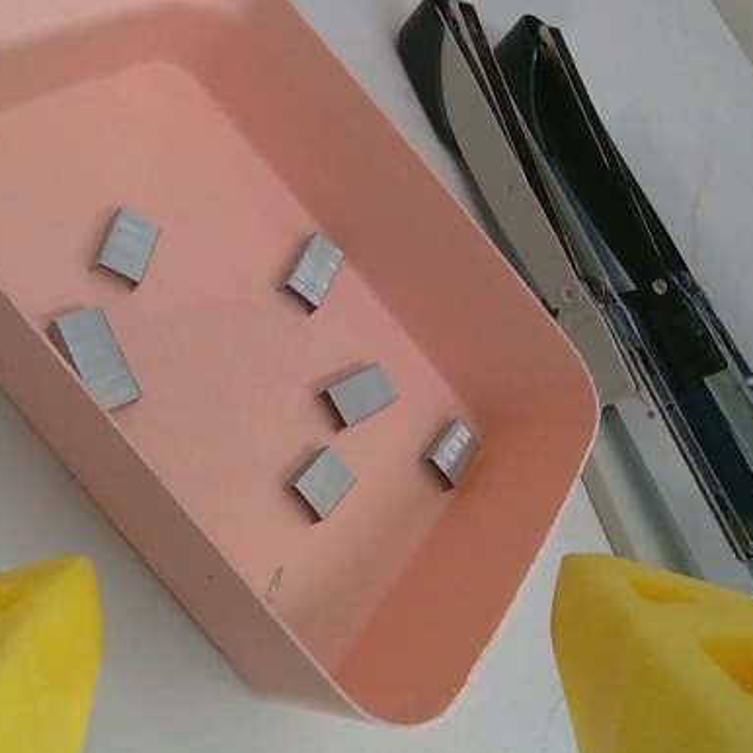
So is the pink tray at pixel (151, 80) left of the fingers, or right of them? Left.
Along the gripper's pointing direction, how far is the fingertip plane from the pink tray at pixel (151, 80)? 17.6 centimeters.
